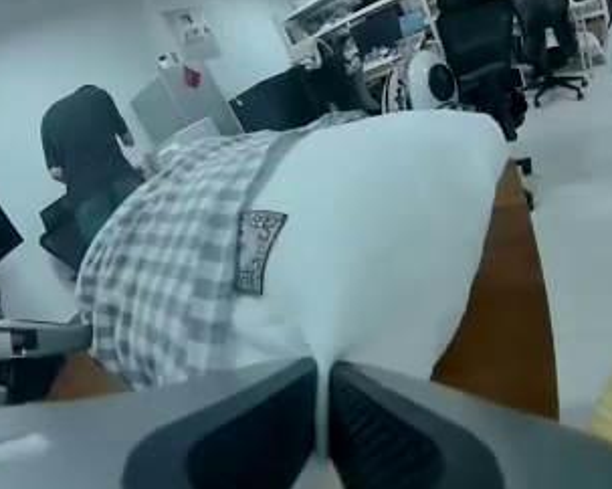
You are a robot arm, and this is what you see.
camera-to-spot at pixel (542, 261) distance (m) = 1.01
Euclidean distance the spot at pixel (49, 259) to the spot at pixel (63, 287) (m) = 0.21
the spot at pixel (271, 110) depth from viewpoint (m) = 1.66
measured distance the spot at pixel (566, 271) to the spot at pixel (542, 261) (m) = 0.11
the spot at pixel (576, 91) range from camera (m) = 1.82
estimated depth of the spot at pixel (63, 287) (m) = 1.82
